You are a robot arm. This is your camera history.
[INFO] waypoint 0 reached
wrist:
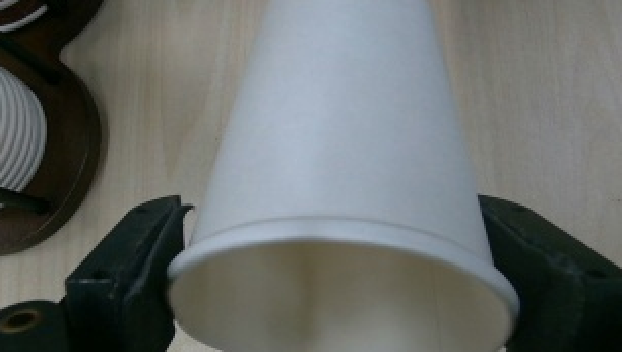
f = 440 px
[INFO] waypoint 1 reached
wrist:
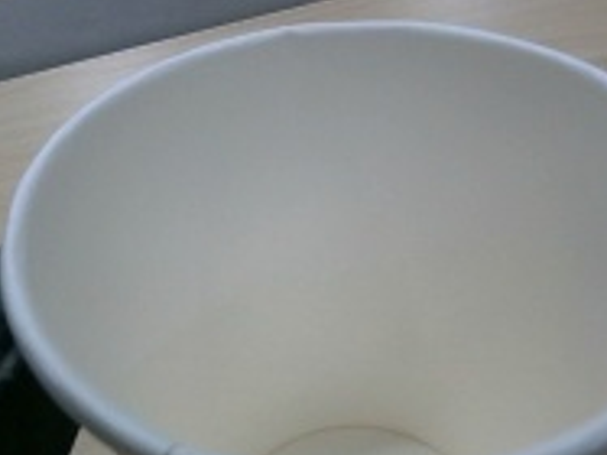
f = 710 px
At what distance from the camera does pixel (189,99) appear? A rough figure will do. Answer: Roughly 87 millimeters.
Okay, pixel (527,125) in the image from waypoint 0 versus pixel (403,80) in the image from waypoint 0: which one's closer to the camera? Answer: That's pixel (403,80) in the image from waypoint 0.
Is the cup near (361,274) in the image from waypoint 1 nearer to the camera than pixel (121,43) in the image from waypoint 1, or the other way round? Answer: The cup near (361,274) in the image from waypoint 1, I think.
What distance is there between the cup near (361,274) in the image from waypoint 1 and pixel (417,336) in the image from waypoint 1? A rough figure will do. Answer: 13 millimeters
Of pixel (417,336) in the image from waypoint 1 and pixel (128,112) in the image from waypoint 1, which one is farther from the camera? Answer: It's pixel (417,336) in the image from waypoint 1.
